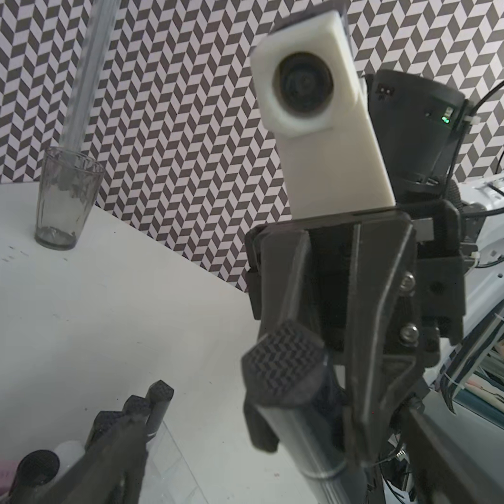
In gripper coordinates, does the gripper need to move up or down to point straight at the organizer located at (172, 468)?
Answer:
It's down in the gripper's frame.
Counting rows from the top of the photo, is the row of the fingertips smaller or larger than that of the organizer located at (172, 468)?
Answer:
The row number is smaller for the fingertips.
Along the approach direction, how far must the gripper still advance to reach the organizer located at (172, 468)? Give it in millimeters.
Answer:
Estimated 127 millimeters.
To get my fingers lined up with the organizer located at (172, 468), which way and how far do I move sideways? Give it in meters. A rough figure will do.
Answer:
0.09 meters left, approximately.
